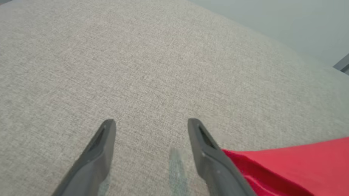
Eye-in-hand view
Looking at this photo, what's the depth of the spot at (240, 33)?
roughly 246 mm
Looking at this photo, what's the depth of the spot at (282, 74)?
roughly 214 mm
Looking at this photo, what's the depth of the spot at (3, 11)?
roughly 169 mm
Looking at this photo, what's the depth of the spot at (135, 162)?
roughly 113 mm
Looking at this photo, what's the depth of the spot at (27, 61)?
roughly 137 mm
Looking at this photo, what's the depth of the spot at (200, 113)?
roughly 148 mm
